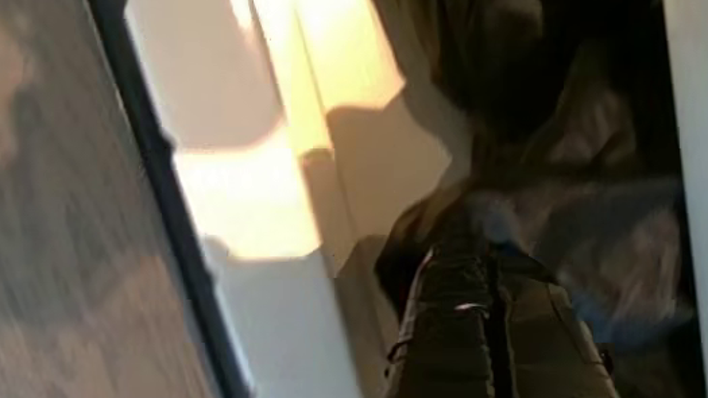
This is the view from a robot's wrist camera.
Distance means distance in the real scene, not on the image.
Query: How far is it from the point at [10, 382] over to the point at [111, 151]?
Result: 16.5 cm.
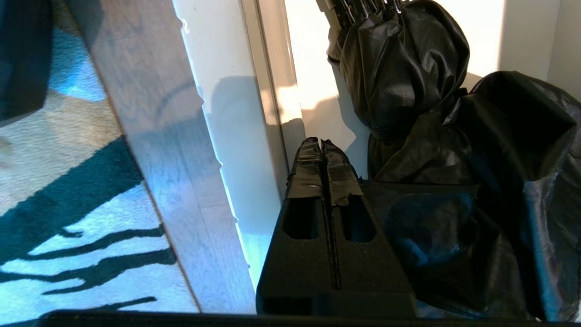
Query: How far is it from the point at [56, 298] over to the point at [142, 32]?
Result: 61.4 cm.
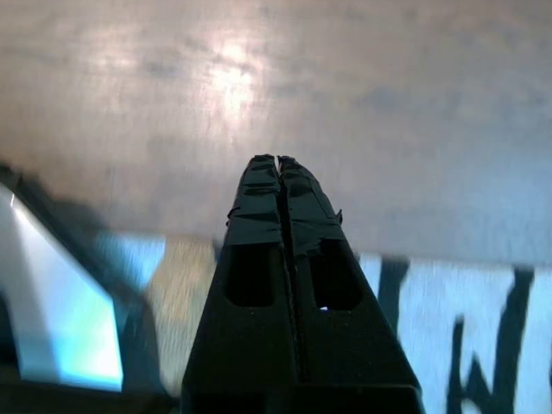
Query: How far is it from the point at [13, 272] over to the striped rug @ [507, 342]?
Result: 67.2 cm.
